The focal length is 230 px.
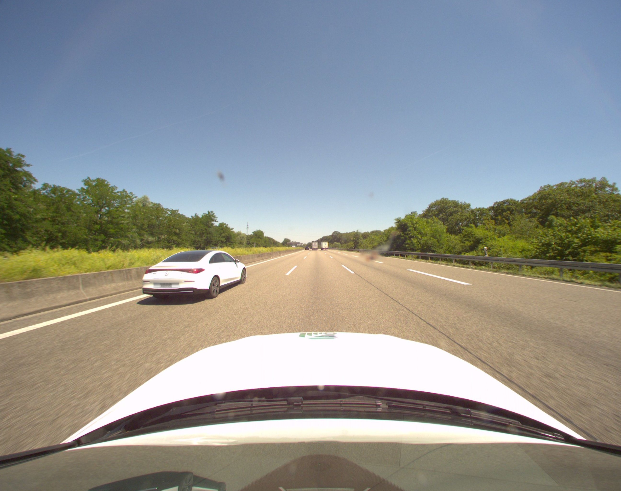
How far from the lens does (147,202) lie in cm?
5689

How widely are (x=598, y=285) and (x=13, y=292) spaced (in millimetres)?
17331

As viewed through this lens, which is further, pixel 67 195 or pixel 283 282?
pixel 67 195

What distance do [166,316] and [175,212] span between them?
55029mm

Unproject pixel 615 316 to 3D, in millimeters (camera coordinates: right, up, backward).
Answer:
(6151, -1460, -4755)

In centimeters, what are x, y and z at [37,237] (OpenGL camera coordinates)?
(-3411, 79, -2860)

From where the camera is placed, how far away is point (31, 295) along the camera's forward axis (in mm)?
5795

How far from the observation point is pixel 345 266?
56.4 ft

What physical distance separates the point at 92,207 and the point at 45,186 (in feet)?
15.7

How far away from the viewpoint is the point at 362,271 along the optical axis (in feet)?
44.5

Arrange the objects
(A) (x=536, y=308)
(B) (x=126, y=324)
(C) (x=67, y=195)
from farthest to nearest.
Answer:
(C) (x=67, y=195) → (A) (x=536, y=308) → (B) (x=126, y=324)

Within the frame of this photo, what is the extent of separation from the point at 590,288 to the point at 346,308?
8.62 m

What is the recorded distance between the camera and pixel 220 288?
752 cm

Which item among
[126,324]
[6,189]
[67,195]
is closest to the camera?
[126,324]

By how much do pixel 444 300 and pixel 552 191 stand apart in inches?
1983

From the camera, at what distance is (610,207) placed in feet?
112

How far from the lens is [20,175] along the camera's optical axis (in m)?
23.4

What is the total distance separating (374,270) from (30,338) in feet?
43.3

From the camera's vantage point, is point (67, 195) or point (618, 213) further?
point (618, 213)

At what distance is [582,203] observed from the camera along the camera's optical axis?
35239mm

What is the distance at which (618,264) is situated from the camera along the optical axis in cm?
958

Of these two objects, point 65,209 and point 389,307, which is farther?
point 65,209

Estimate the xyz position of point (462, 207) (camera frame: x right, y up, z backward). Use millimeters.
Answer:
(44997, 10972, -70615)
